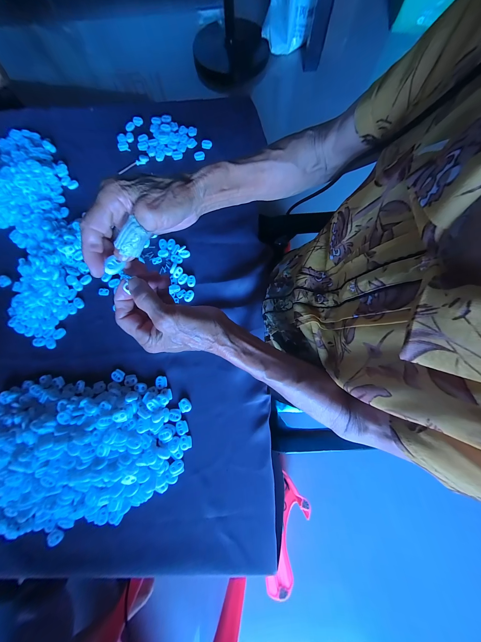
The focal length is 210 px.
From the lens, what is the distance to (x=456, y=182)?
0.131 meters

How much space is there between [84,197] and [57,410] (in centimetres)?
42.5

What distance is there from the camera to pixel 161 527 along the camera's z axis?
1.041 ft

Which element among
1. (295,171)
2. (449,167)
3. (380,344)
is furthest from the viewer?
(295,171)

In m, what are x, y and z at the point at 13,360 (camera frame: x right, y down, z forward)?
(-0.396, 0.070, 0.373)

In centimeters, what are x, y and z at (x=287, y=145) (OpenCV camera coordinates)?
(5.9, -22.1, 26.9)

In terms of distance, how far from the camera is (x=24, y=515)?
31.4 centimetres

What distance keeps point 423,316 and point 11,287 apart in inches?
24.62

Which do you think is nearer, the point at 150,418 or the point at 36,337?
the point at 150,418

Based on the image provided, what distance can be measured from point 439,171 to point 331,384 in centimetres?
22.1

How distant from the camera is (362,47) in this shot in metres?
1.204

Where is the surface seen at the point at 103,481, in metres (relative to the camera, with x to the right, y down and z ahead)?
(-0.201, 0.236, 0.314)

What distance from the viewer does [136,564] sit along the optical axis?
0.306 meters

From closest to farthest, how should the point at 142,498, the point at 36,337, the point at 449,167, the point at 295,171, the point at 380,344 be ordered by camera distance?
1. the point at 449,167
2. the point at 380,344
3. the point at 295,171
4. the point at 142,498
5. the point at 36,337

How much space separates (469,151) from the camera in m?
0.130

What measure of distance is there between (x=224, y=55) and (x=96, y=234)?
1580mm

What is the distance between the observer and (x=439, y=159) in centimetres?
14.9

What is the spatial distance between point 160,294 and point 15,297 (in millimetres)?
353

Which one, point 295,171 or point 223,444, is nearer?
point 295,171

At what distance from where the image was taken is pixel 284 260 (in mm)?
411

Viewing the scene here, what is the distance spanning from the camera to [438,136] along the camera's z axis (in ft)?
0.509

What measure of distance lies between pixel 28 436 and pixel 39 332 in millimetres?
170

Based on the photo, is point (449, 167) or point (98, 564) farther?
point (98, 564)
